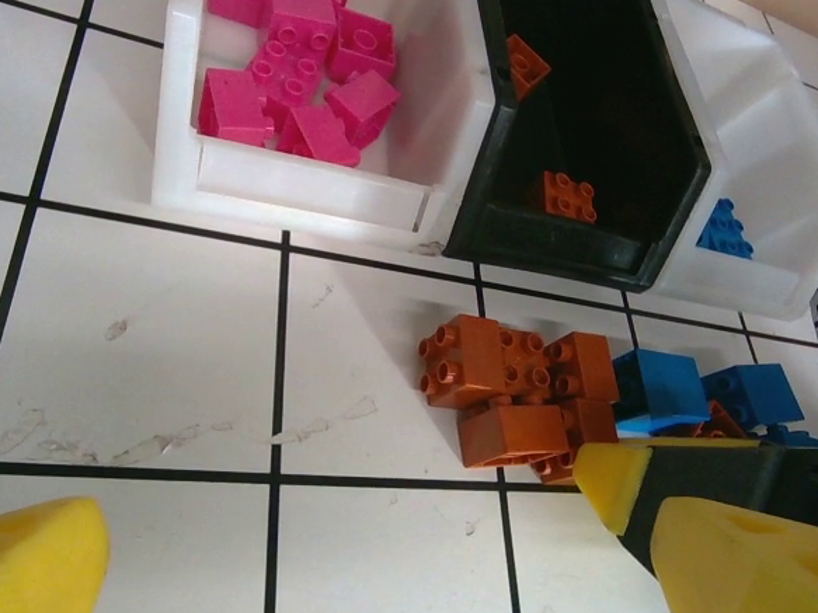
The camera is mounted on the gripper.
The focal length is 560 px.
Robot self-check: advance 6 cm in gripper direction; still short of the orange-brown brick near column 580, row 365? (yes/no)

yes

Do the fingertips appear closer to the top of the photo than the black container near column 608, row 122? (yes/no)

No.

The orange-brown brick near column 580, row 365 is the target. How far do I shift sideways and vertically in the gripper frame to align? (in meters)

Move 0.090 m right and 0.052 m down.

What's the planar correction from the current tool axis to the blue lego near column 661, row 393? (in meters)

The gripper should go 0.132 m right and 0.071 m down.

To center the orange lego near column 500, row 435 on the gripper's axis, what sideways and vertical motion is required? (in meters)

It's 0.048 m right and 0.063 m down.

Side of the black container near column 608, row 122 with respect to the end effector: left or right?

The black container near column 608, row 122? right.

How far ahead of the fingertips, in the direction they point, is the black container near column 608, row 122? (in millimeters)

Around 263 mm to go.

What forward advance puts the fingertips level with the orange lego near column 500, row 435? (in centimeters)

Estimated 10.6 cm.

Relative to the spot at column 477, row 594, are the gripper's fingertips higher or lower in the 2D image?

The gripper's fingertips are higher in the 2D image.

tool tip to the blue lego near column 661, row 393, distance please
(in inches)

Approximately 8.3 in.

